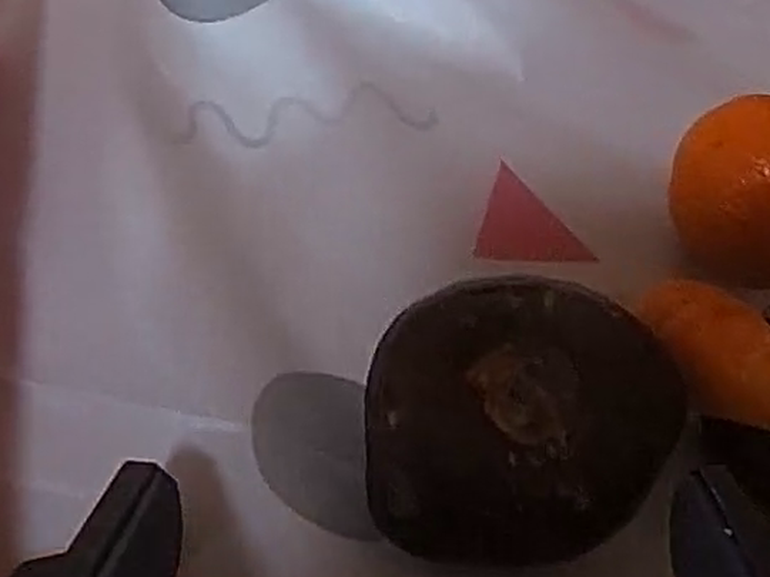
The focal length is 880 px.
> Check whether the width of the small round brown fruit near (x=521, y=402) is under 0.8 in.
No
> So how far away from us is the small round brown fruit near (x=521, y=402) in this picture? Tell me briefly.
The camera sees the small round brown fruit near (x=521, y=402) at a depth of 4.9 in.
